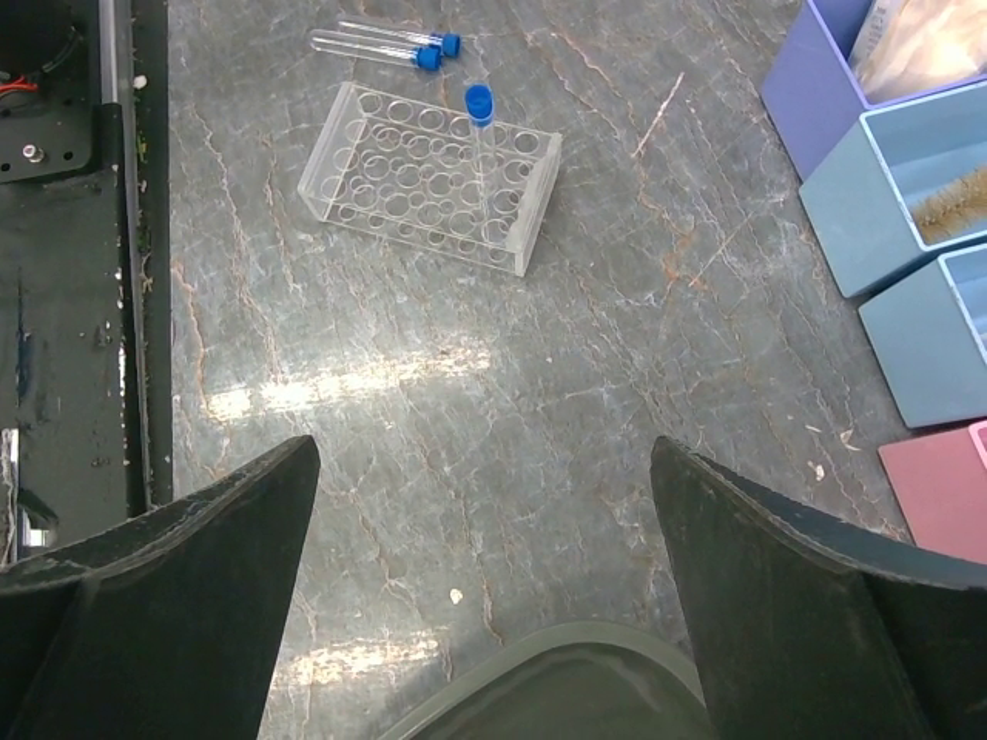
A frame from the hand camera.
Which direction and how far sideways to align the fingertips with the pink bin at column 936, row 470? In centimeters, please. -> right: 21.0
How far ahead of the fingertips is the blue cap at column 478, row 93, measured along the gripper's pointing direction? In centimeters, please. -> 20.2
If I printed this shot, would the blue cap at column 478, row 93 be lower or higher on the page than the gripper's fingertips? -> Higher
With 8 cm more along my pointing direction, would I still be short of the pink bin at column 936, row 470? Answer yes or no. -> No
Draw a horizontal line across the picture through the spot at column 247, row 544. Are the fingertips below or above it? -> Above
